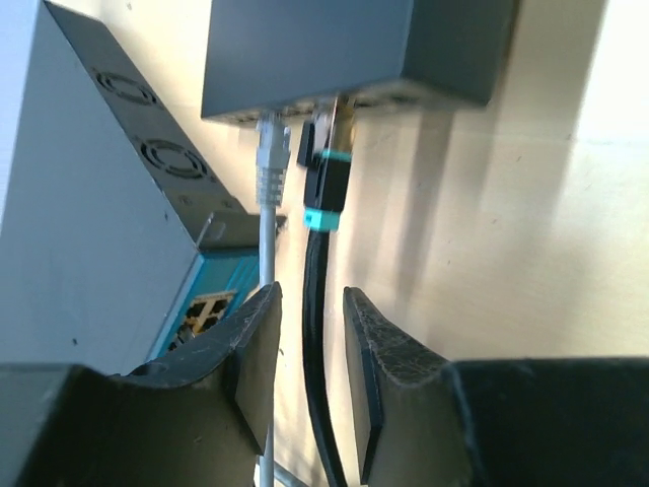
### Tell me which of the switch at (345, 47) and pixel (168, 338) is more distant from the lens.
pixel (168, 338)

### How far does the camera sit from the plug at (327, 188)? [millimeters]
about 117 mm

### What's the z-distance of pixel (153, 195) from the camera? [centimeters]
about 19.5 cm

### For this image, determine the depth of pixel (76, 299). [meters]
about 0.273 m

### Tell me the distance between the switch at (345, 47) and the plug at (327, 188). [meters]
about 0.038 m

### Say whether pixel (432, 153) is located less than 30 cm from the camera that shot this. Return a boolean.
true

